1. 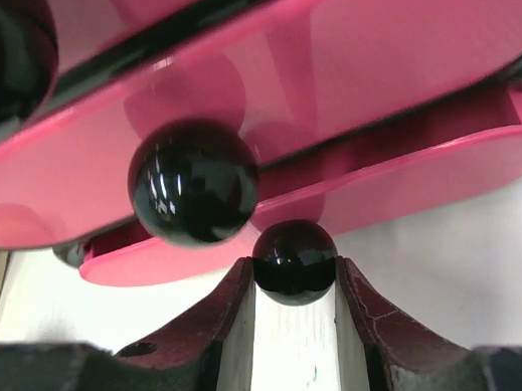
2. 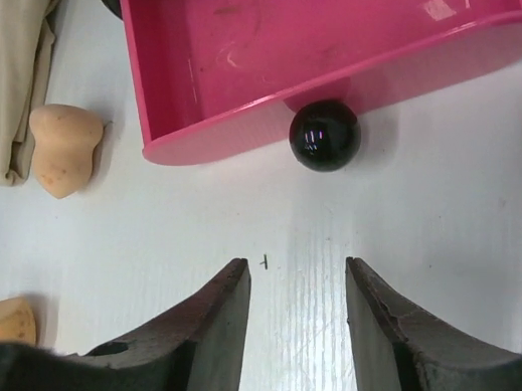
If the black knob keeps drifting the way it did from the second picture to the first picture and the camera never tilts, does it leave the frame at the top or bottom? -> bottom
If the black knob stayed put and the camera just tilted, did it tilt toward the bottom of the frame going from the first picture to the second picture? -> yes
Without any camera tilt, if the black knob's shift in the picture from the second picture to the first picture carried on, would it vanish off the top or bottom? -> bottom
